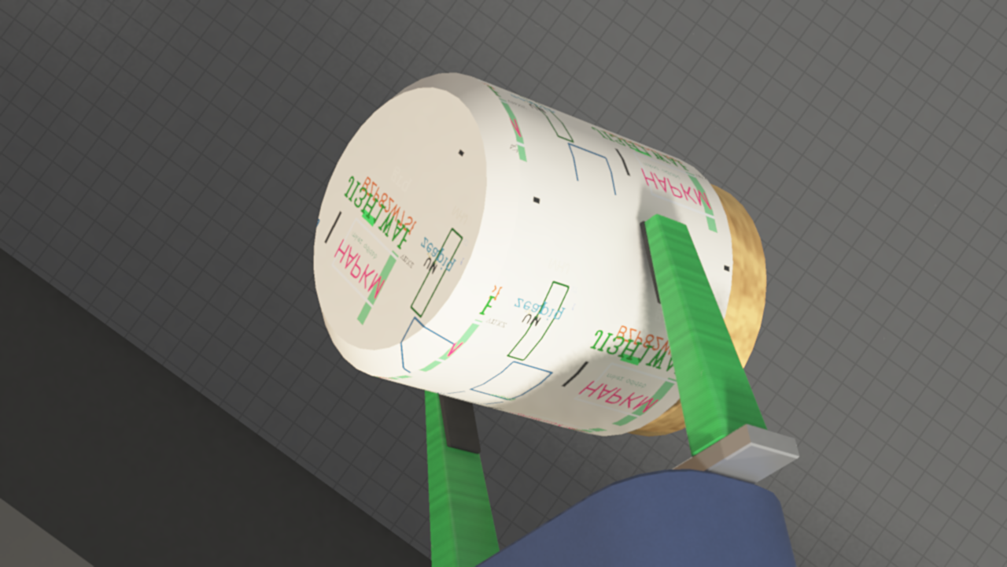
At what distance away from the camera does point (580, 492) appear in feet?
4.96

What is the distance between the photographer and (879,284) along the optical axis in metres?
1.52

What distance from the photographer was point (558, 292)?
558mm

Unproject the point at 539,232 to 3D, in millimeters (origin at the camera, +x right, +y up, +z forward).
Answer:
(9, 13, 551)

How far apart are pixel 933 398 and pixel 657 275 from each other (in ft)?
3.26

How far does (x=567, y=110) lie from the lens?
153.0 cm

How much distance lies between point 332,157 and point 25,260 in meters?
0.23

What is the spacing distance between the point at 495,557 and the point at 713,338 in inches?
3.11

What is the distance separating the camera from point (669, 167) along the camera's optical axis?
0.60 metres

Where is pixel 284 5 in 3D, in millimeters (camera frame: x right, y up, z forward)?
(-157, 198, 1535)

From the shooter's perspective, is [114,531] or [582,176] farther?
[114,531]

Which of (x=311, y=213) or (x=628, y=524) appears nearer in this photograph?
(x=628, y=524)

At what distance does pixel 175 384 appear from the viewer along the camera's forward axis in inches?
56.39

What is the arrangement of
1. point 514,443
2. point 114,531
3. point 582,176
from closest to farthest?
1. point 582,176
2. point 114,531
3. point 514,443

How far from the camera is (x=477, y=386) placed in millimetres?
574

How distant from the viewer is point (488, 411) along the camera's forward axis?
151.5 cm

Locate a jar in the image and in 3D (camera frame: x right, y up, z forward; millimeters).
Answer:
(520, 258), at (4, 6, 548)

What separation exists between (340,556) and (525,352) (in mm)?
573
